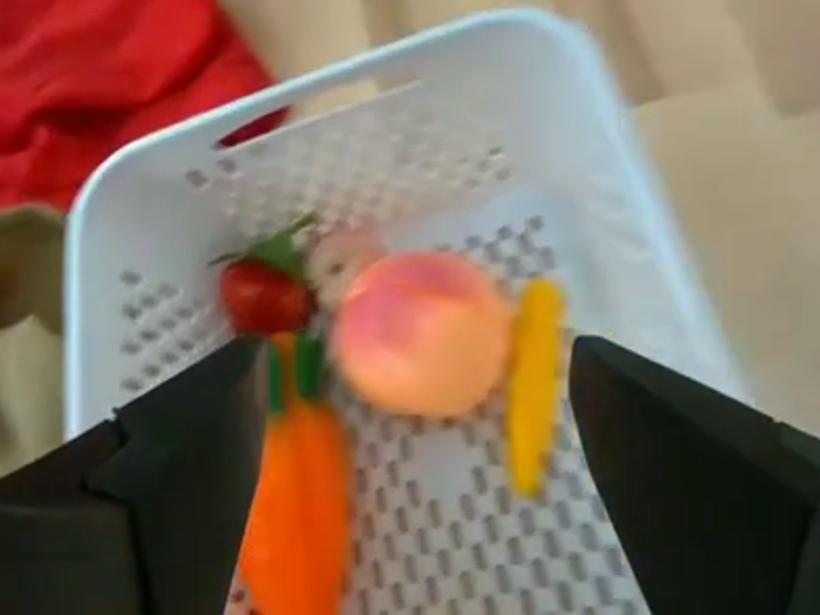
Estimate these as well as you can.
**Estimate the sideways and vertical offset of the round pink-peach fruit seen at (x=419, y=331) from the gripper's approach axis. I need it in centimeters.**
0.7 cm right, 3.4 cm down.

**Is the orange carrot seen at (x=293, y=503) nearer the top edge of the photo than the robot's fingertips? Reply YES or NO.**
NO.

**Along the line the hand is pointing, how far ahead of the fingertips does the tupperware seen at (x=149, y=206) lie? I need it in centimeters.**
10.0 cm.

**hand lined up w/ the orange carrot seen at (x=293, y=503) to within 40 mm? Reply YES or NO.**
NO.

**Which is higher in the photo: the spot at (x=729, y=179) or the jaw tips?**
The spot at (x=729, y=179).

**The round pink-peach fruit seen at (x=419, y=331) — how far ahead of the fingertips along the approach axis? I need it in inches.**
3.0 in.

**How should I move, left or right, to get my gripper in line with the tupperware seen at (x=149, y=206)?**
Left.

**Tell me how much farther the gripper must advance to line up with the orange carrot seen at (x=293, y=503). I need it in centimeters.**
6.3 cm.

